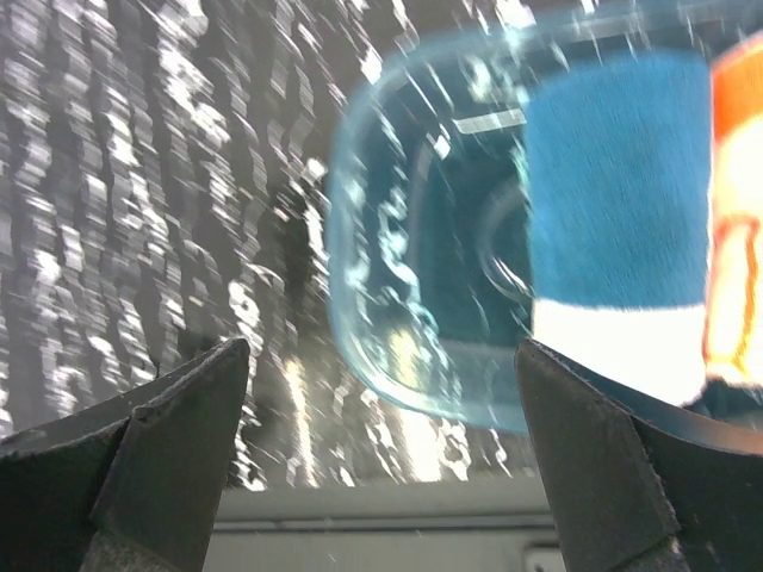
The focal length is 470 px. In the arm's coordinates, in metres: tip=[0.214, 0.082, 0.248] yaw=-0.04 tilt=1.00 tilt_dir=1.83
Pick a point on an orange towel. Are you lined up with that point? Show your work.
Orange towel: pixel (732, 348)
Where the gripper would land, going straight down: (510, 332)
Offset right in the picture: about 0.127 m
Offset up in the picture: about -0.006 m
Picture right, in the arm's axes = (cos(yaw), sin(yaw)) = (cos(-0.04), sin(-0.04)) = (0.999, -0.040)
Picture up, in the arm's axes = (-sin(yaw), cos(yaw)) = (0.040, 0.999)
Move = offset right * picture right + offset up * picture up = 0.127 * (0.999, -0.040) + (-0.006) * (0.040, 0.999) = (0.127, -0.011) m
New position = tip + move = (0.214, 0.082) + (0.127, -0.011) = (0.341, 0.071) m
Distance to move = sqrt(0.127^2 + (-0.011)^2) = 0.127 m
Lined up (within 0.02 m)? 0.127 >= 0.02, so no
